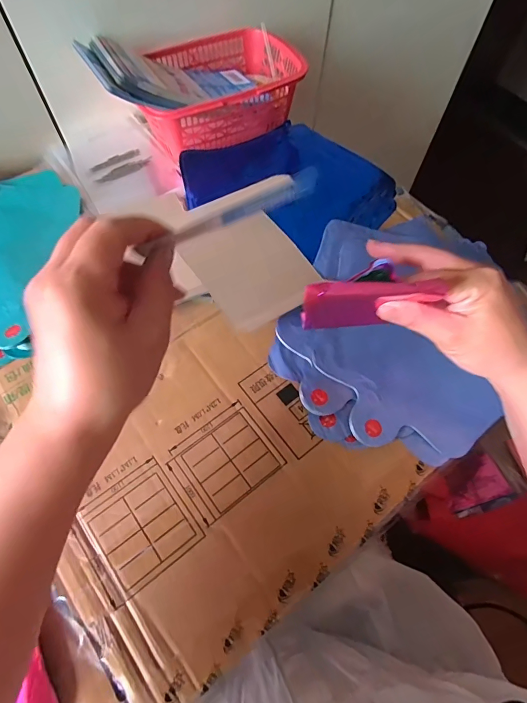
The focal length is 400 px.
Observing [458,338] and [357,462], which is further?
[357,462]

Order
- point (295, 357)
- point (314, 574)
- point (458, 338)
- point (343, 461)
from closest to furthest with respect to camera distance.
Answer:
point (458, 338)
point (314, 574)
point (343, 461)
point (295, 357)

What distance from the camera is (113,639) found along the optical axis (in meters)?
0.289

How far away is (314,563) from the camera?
1.034ft

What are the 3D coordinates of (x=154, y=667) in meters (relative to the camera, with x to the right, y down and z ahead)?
(-0.078, 0.229, 0.284)

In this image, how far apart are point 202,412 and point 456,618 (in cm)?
37.5

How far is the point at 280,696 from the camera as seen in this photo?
0.308 metres

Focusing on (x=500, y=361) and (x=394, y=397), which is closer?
(x=500, y=361)

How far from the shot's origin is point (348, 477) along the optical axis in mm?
344

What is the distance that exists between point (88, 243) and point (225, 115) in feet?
1.275

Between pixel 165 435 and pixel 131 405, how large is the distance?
146mm

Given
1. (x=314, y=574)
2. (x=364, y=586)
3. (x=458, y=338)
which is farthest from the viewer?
(x=364, y=586)

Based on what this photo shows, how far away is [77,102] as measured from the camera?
528 mm

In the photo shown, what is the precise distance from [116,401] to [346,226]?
34.7 cm

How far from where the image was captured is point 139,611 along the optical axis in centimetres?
29.7

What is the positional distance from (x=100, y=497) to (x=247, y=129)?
0.470m

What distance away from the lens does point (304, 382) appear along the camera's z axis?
0.367 meters

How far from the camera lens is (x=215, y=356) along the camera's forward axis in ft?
1.267

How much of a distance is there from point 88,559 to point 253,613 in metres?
0.135

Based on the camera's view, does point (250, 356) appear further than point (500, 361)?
Yes

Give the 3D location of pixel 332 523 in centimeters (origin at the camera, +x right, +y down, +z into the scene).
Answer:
(5.7, 14.3, 32.9)

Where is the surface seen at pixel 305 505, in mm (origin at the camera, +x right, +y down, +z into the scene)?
(35, 131, 333)

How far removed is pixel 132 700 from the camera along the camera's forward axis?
276 mm
